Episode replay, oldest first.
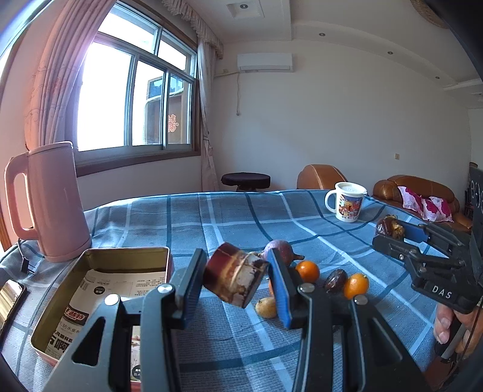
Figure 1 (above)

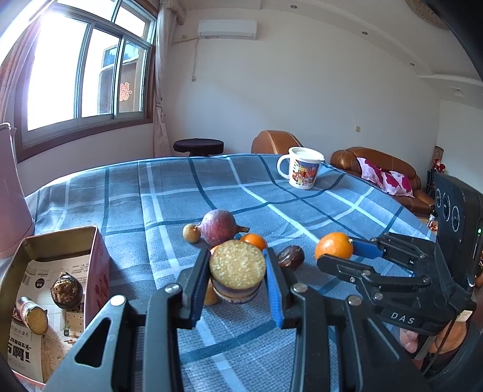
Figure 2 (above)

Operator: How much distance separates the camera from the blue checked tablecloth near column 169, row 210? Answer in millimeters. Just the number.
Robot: 312
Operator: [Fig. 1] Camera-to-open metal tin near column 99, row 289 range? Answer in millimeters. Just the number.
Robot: 193
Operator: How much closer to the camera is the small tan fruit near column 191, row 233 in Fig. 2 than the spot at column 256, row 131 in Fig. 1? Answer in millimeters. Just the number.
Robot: 2166
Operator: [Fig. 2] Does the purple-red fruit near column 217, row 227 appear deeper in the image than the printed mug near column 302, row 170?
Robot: no
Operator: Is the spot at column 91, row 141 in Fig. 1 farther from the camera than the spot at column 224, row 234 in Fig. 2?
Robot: yes
